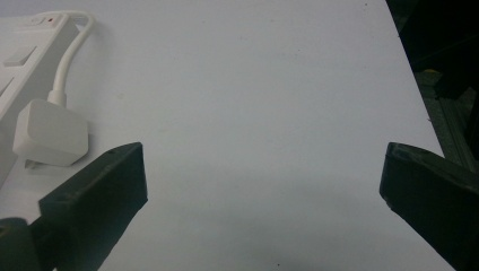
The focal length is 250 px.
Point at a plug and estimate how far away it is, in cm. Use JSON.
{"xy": [50, 142], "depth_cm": 14.4}
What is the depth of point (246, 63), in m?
0.235
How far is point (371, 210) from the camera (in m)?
0.145
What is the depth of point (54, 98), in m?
0.167
